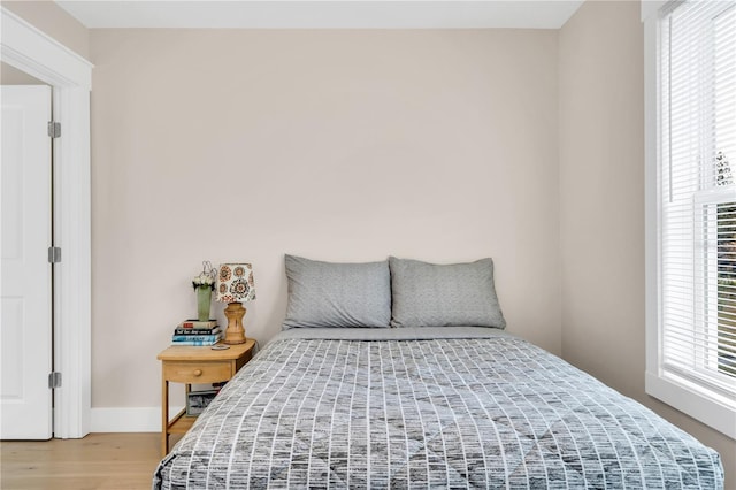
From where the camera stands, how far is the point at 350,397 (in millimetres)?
1644

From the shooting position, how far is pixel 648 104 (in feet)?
7.50

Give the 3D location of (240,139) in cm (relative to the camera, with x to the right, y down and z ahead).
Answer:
(-80, -66, 324)

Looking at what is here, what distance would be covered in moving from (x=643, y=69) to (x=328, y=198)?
1.81m

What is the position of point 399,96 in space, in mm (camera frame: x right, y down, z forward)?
(199, -937, 3256)

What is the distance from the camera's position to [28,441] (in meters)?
3.04

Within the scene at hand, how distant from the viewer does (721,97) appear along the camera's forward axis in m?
1.92

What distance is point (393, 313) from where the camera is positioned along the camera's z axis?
2.99 m

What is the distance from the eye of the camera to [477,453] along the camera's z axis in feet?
4.28

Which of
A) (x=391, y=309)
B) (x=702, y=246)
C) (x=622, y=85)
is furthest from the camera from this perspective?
(x=391, y=309)

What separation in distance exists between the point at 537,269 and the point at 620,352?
0.83 meters

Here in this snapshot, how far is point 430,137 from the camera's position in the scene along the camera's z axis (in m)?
3.25

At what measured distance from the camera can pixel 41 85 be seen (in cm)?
307

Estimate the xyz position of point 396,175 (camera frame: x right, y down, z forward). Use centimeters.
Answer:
(18, -44, 325)

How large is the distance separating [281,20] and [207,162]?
3.21 feet

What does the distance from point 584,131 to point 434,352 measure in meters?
1.59

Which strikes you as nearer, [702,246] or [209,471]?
[209,471]

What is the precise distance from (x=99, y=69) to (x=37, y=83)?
406mm

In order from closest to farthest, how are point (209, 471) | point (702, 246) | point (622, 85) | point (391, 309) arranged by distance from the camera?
point (209, 471), point (702, 246), point (622, 85), point (391, 309)

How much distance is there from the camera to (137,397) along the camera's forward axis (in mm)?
3227

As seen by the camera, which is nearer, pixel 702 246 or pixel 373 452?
pixel 373 452

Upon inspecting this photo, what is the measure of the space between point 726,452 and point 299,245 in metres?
2.32

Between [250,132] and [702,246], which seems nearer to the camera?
[702,246]
